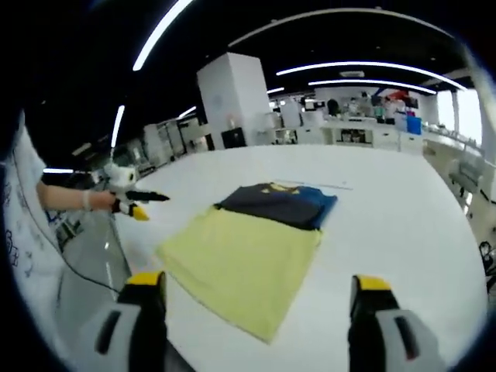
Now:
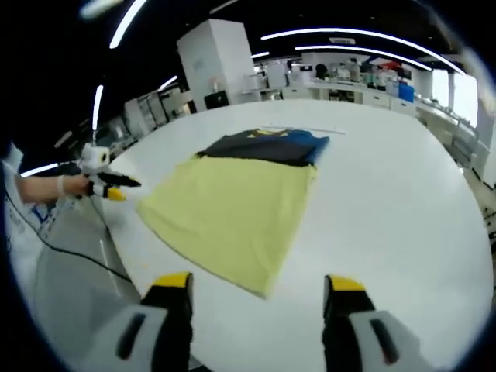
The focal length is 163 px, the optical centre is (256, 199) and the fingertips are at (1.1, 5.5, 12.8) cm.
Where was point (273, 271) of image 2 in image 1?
[276, 322]
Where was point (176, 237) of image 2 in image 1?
[195, 287]
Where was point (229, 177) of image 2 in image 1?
[243, 235]
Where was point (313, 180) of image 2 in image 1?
[318, 245]
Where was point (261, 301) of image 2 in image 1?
[265, 345]
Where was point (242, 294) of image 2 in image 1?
[250, 339]
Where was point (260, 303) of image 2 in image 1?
[263, 346]
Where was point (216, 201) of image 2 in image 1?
[232, 259]
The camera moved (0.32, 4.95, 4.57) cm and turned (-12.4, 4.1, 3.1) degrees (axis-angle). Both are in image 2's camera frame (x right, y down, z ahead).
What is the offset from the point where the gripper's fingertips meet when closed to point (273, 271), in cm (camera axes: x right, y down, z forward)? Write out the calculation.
Match in image 1: (276, 322)
Lens distortion: too large to triangulate
Depth: about 16.3 cm
Right of the camera: about 1.8 cm
Down from the camera: about 7.7 cm
Offset = (right, down, depth) - fingertips = (1.8, 7.7, 16.3) - (1.1, 5.5, 12.8) = (0.7, 2.2, 3.5) cm
Is that point where the fingertips would close? no
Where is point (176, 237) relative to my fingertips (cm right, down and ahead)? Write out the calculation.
Match in image 1: (195, 287)
Lens distortion: large, but it has little effect on this depth
Corrected for the turn = (195, 287) rotated by (12.4, -4.1, -3.1) degrees = (191, 250)
Disparity in x = 191 - 176 = 15 px
Pixels from centre = 191 - 256 = -65 px
Depth = (focal length * move right - pixels from centre * move ahead) / disparity = (163 * 0.32 - (-65) * 4.57) / 15 = (52.16 - (-297.05)) / 15 = 349.21 / 15 = 23.3 cm
Right of the camera: about -12.8 cm
Down from the camera: about 6.0 cm
Offset = (right, down, depth) - fingertips = (-12.8, 6.0, 23.3) - (1.1, 5.5, 12.8) = (-13.9, 0.5, 10.5) cm
Is that point where the fingertips would close? no
